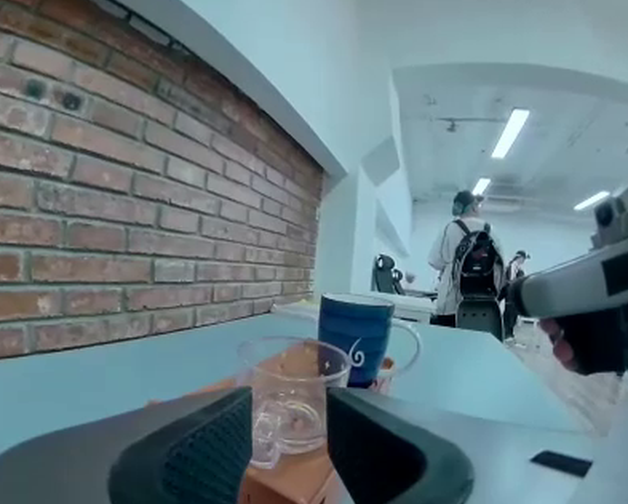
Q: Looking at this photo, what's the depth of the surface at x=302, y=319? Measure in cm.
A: 78.6 centimeters
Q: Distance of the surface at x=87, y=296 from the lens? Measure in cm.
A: 31.2 centimeters
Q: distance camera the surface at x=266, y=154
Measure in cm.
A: 78.3 centimeters
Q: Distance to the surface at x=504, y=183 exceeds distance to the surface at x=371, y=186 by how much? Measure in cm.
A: 265.3 centimeters
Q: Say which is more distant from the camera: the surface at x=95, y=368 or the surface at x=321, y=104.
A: the surface at x=321, y=104
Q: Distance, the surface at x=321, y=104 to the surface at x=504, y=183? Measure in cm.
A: 489.0 centimeters
